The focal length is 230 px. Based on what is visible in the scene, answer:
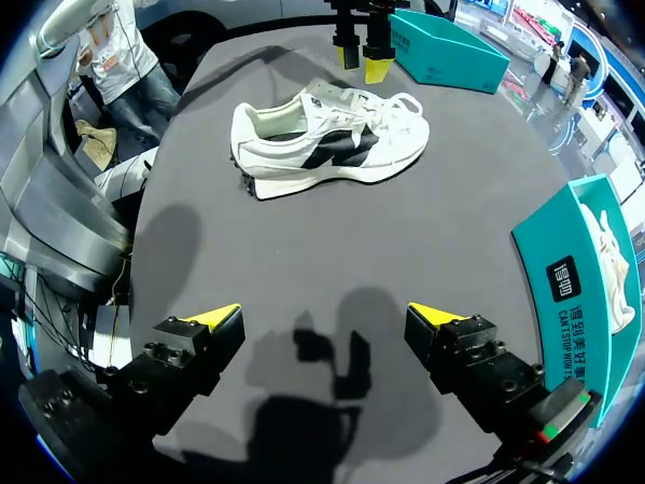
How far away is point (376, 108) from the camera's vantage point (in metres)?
0.251

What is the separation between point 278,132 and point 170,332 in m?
0.298

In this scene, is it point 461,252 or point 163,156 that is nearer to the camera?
point 461,252

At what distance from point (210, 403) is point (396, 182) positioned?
39.3 centimetres

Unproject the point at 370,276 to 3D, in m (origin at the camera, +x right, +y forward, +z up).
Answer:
(0.057, 0.263, -0.041)

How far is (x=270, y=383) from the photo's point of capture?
219 mm

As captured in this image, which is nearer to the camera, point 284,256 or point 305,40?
point 284,256

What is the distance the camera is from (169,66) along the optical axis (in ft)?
4.214

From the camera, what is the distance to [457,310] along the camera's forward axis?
24.0 centimetres

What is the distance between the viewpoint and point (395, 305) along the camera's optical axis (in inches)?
9.78

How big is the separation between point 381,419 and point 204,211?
0.363 meters

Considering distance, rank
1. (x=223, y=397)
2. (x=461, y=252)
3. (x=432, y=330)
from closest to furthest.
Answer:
(x=432, y=330), (x=223, y=397), (x=461, y=252)

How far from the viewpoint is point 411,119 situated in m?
0.276

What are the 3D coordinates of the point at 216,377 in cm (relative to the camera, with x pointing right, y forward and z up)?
(-4.4, 7.6, -5.7)

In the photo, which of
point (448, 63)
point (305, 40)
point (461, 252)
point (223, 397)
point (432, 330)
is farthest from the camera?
point (305, 40)

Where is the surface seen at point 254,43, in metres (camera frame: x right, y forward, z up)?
(-0.257, 0.578, 0.726)

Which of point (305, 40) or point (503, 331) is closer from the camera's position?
point (503, 331)

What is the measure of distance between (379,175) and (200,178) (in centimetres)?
28.3

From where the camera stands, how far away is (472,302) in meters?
0.242

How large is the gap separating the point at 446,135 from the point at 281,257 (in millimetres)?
366

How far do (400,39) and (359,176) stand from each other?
1.585 feet

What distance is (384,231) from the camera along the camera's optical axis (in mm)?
284

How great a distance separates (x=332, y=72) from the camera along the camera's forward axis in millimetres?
443
